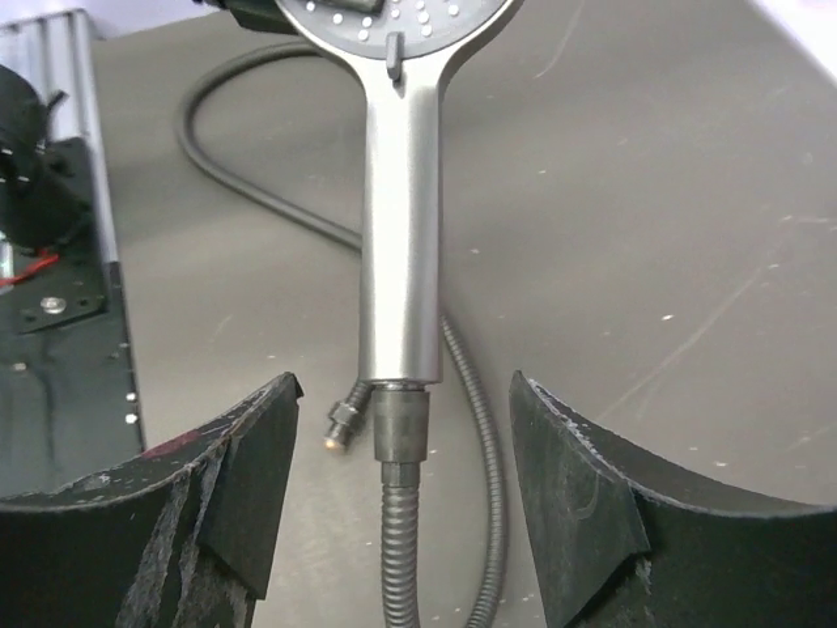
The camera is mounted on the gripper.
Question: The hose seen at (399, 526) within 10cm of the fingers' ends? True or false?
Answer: True

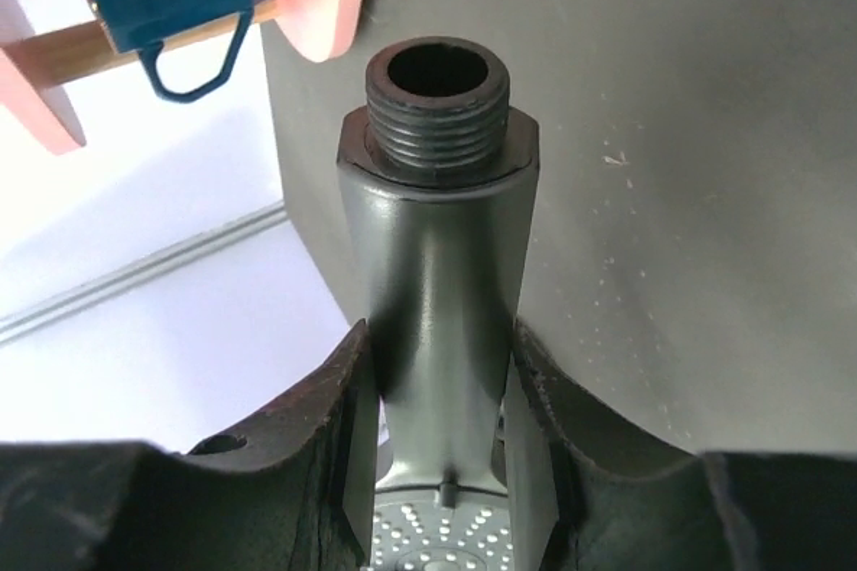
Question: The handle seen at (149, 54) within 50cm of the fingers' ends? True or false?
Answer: True

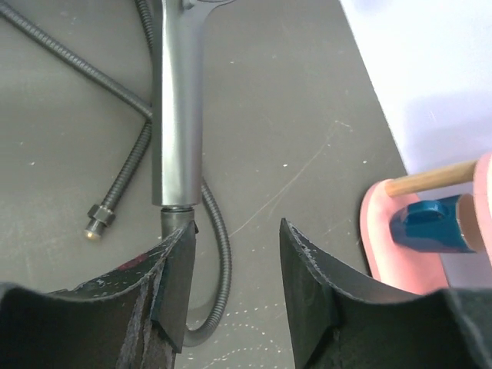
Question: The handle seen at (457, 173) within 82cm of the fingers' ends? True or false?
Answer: True

